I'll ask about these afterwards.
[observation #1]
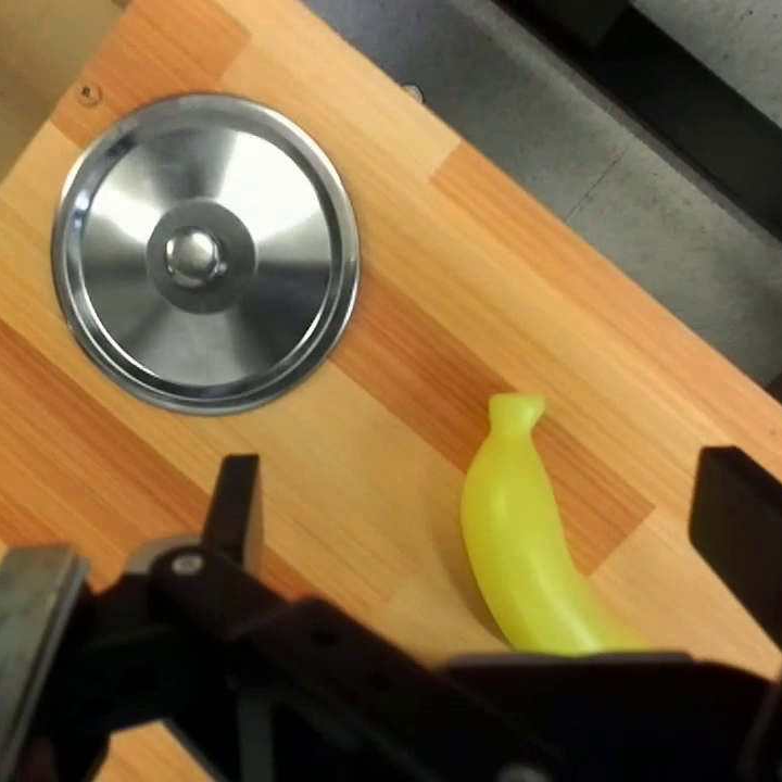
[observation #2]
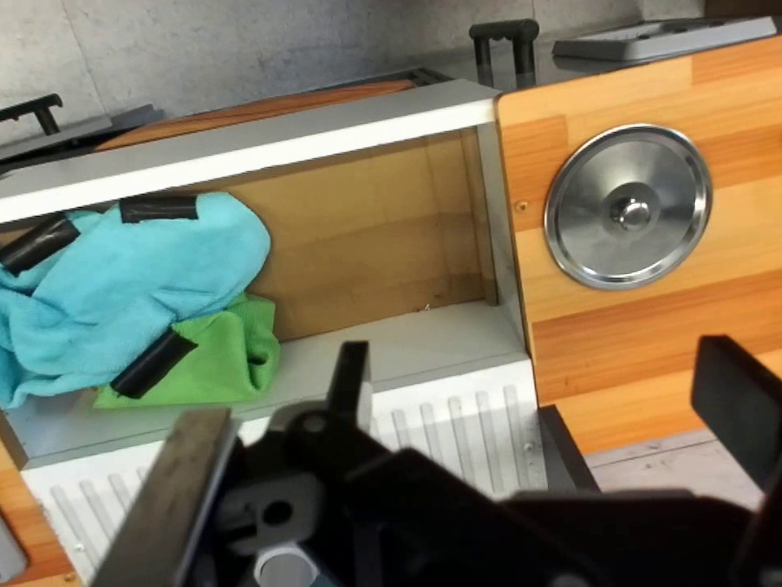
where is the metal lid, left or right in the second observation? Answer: Right
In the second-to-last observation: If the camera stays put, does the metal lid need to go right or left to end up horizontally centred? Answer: Right
